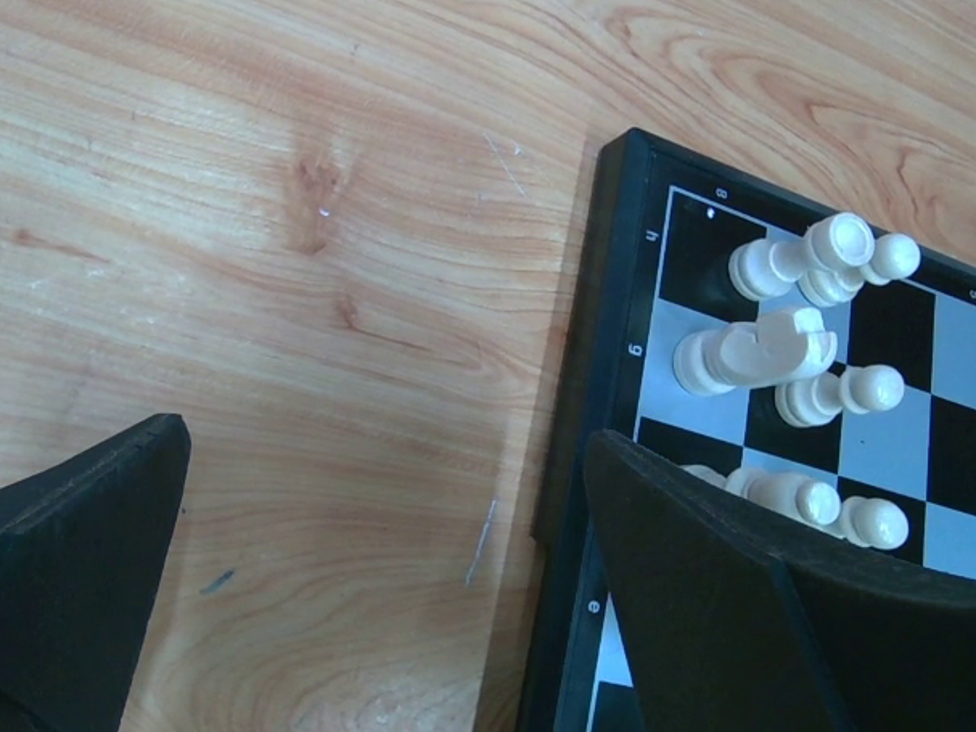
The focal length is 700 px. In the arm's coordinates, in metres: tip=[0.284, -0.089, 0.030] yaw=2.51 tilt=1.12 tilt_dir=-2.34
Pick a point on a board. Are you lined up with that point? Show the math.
Board: pixel (949, 456)
Going straight down, the gripper lands at: (360, 448)
Error right in the image ≈ 0.170 m
Error up in the image ≈ 0.003 m
Image right, in the arm's axes = (cos(yaw), sin(yaw)) = (cos(2.51), sin(2.51)) = (-0.807, 0.590)
Image up, in the arm's axes = (-sin(yaw), cos(yaw)) = (-0.590, -0.807)
Move = error right × image right + error up × image up = 0.170 × (-0.807, 0.590) + 0.003 × (-0.590, -0.807) = (-0.139, 0.098) m
Goal = tip + move = (0.284, -0.089) + (-0.139, 0.098) = (0.145, 0.009) m
Distance to move = √((-0.139)² + 0.098²) = 0.170 m
Lined up (within 0.02 m)? 0.170 ≥ 0.02, so no
